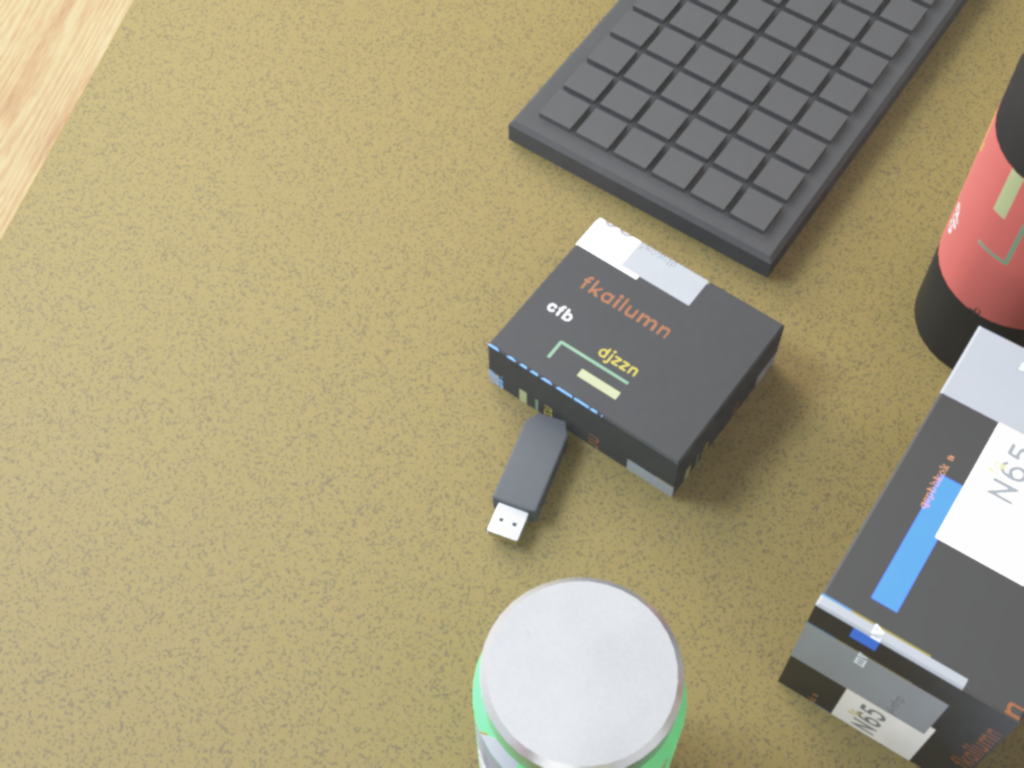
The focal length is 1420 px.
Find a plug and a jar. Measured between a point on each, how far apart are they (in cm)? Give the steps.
Plug: at (528, 476), depth ≈ 53.5 cm
Jar: at (579, 681), depth ≈ 39.6 cm
Offset in the image plane ≈ 5.0 cm
Depth offset = 53.5 − 39.6 = 13.9 cm
Straight-line distance = √(offset in the image plane² + depth offset²) = √(5.0² + 13.9²) = 14.8 cm
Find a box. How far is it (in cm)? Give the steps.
Pixel: (634, 354)
Opposite edges: (537, 288), (733, 414)
Apparent size = √((733 − 537)² + (414 − 288)²) = 233 px
True size ≈ 9.0 cm
Depth = focal length × true size / apparent size = 1420 × 9.0 / 233 = 54.8 cm
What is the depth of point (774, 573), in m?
0.526
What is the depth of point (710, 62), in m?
0.627
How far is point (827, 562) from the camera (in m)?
0.528
